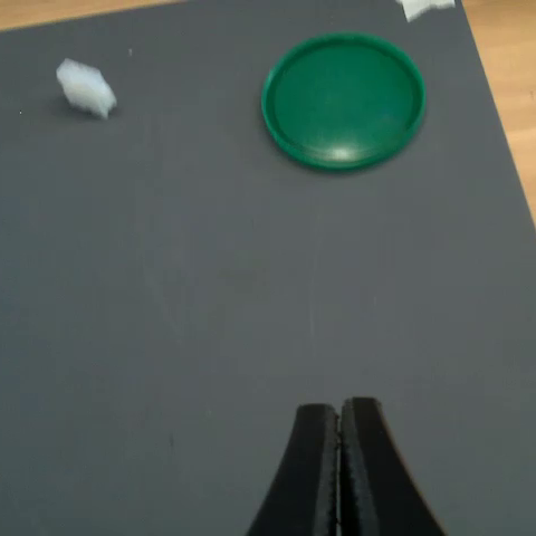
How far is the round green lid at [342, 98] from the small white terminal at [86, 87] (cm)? 13.8 cm
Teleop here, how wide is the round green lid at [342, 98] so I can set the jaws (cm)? 8.8 cm
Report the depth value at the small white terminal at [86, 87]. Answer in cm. 36.6 cm
